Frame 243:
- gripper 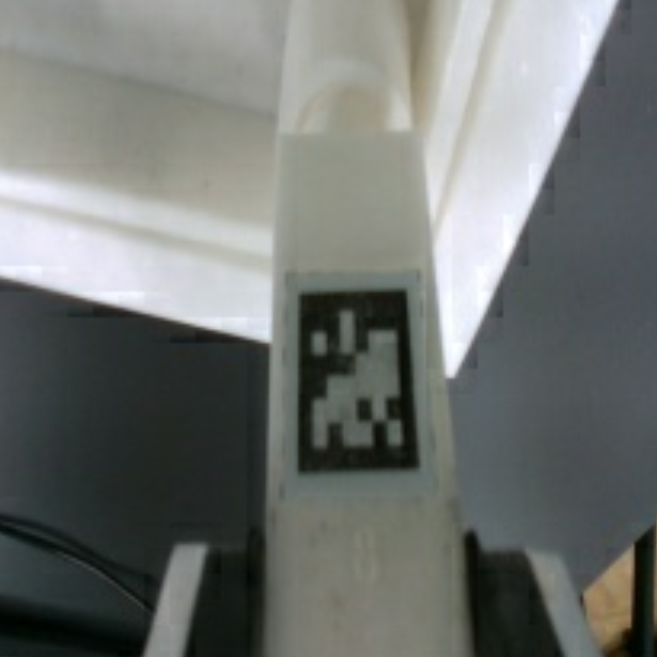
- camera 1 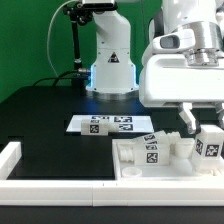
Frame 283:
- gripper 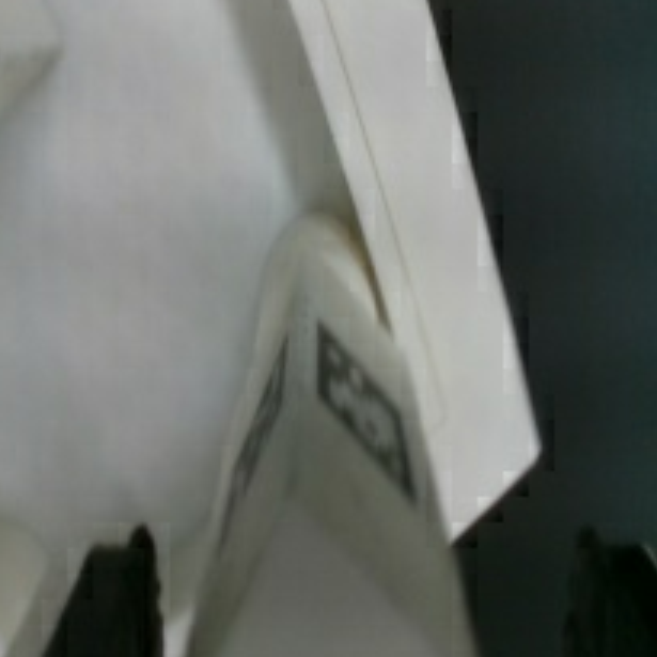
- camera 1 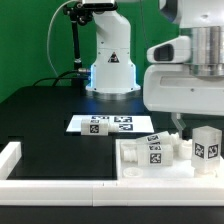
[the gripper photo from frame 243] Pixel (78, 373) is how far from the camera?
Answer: It's about 23.1cm away.
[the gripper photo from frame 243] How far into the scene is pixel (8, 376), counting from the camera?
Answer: It's about 23.5cm away.
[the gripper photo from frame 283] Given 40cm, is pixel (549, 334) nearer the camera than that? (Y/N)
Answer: Y
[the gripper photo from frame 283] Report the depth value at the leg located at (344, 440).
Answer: About 8.0cm.
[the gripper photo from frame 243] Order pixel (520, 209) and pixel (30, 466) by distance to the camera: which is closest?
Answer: Looks like pixel (520, 209).
